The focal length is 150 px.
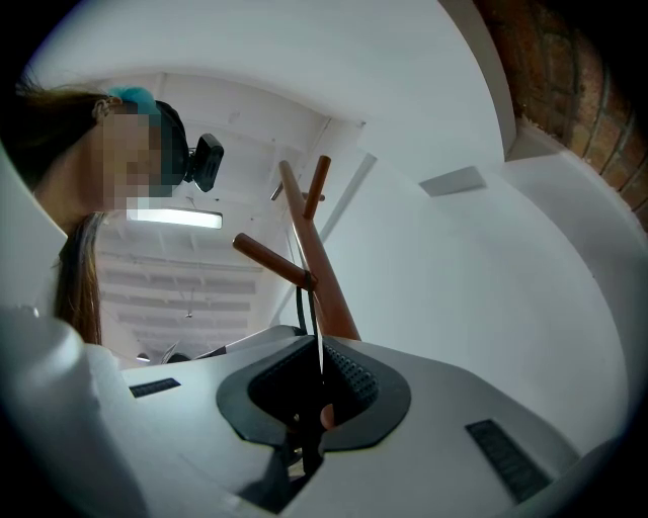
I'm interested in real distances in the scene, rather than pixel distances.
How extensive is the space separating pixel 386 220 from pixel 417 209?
0.18m

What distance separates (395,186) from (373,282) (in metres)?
0.53

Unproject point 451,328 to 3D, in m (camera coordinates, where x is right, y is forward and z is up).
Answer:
(0.474, 0.445, -0.261)

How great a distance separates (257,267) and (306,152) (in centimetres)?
226.7

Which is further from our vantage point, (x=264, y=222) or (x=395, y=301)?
(x=264, y=222)

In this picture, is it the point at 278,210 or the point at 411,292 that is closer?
the point at 411,292

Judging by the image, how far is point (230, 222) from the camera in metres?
2.04

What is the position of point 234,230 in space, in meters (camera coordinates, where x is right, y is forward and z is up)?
(-1.407, 2.175, 0.448)

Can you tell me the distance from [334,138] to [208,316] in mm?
4823

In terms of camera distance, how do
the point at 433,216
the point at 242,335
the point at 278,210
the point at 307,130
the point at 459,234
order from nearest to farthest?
the point at 459,234 → the point at 433,216 → the point at 307,130 → the point at 278,210 → the point at 242,335

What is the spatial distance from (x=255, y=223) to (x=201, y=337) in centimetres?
455.1

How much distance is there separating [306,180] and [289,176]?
140.6 centimetres

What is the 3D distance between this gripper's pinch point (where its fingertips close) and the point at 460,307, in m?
0.61

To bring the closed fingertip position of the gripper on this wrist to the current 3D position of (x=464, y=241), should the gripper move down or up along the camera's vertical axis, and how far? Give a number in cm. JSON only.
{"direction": "up", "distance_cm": 11.7}

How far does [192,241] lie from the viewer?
2.03 m

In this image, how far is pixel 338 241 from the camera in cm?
110.0

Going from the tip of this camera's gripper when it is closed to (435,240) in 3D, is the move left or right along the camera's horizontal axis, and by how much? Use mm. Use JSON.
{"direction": "right", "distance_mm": 462}

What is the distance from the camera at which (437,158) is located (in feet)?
1.33

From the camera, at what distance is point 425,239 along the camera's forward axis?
57.8 centimetres

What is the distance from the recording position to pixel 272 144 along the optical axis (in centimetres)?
141.6

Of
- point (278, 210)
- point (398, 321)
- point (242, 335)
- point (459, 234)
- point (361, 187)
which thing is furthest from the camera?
point (242, 335)

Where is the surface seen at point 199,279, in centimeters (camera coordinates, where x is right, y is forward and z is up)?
(-255.4, 262.3, -43.4)

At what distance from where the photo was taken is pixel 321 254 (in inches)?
6.52

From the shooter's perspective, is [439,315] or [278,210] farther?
[278,210]

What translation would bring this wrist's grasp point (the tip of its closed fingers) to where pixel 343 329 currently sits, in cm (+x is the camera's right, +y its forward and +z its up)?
(2.5, 2.4, -1.1)

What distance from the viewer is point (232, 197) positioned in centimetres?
172.8

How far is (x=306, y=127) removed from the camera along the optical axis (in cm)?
132.3
